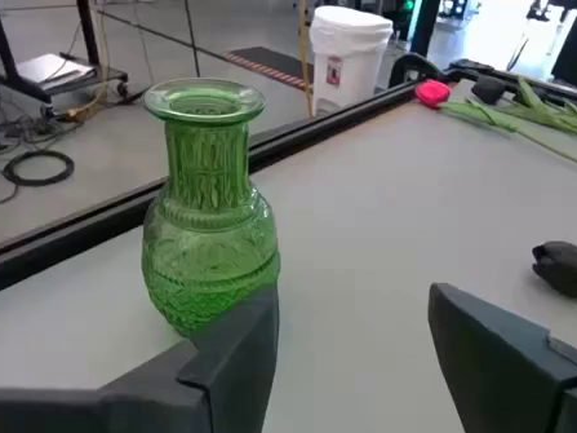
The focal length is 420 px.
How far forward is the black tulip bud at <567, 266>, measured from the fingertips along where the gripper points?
17.3 cm along the approach axis.
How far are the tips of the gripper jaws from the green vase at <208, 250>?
10.4 cm in a straight line.
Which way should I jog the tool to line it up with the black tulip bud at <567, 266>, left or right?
Right, as far as I can tell.
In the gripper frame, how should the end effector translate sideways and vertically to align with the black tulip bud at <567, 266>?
Move 16.6 cm to the right and 6.5 cm down.
